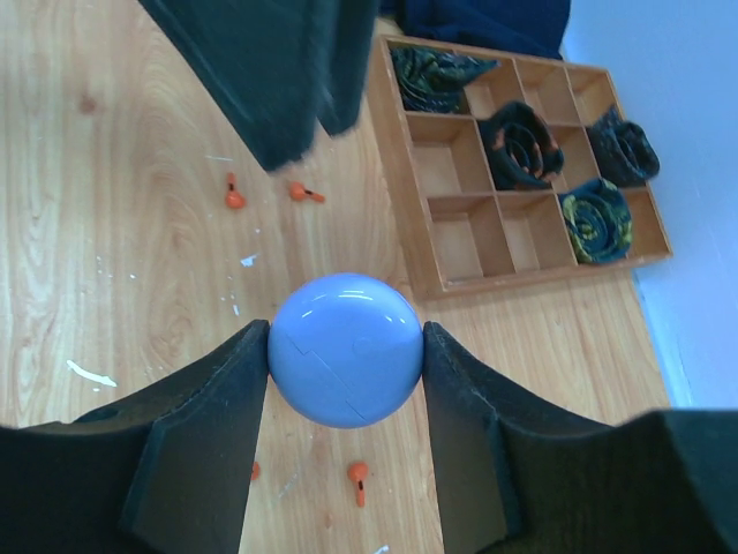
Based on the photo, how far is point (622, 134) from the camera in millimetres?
540

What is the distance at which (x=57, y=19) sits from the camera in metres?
0.357

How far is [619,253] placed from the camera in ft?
1.559

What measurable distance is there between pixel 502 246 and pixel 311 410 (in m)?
0.341

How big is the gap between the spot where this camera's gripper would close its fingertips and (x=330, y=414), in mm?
27

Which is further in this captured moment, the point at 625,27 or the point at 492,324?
the point at 625,27

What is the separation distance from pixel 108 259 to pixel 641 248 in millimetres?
571

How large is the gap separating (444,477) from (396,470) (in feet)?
0.957

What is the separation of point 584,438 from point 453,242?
42.5 cm

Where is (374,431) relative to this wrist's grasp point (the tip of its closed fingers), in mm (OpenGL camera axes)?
(14, -111, -225)

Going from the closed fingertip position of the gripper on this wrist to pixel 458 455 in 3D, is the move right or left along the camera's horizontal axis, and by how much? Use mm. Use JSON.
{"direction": "right", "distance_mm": 25}

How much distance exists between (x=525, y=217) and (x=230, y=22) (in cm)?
46.9

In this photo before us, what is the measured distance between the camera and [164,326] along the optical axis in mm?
330

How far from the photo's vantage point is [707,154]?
507 mm

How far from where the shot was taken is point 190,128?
1.245ft

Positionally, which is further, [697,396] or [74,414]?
[697,396]

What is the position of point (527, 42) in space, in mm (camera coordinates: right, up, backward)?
(195, 279, -536)

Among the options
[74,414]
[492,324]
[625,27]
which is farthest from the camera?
[625,27]

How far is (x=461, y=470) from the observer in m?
0.088

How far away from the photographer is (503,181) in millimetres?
446

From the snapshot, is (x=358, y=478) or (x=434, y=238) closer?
(x=358, y=478)

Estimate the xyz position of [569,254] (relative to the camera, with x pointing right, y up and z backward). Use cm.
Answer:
(21.1, 2.0, -46.3)

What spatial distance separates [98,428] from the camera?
0.204 ft

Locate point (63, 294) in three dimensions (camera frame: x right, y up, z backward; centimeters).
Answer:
(-20.9, -1.5, -30.8)

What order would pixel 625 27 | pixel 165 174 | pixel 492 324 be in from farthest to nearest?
pixel 625 27 > pixel 492 324 > pixel 165 174

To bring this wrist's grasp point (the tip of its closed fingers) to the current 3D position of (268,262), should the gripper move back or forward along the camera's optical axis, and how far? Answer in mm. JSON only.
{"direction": "forward", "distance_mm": 227}

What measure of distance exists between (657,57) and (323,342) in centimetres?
62.7
